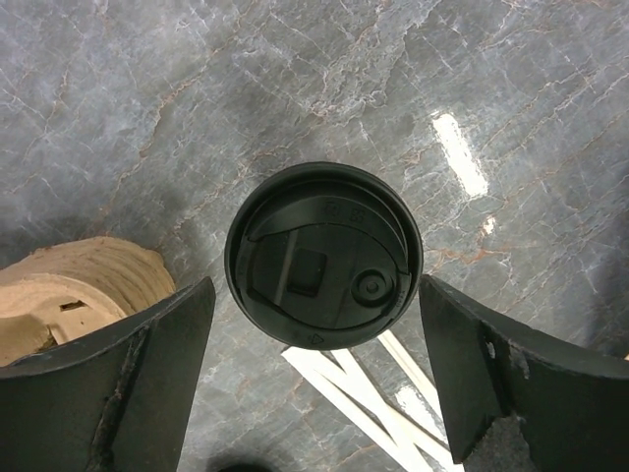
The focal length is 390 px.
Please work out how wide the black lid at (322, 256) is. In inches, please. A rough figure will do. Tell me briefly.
In reality, the black lid at (322, 256) is 3 in wide.

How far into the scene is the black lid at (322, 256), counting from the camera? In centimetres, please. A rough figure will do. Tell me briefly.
The black lid at (322, 256) appears at a camera distance of 16 cm.

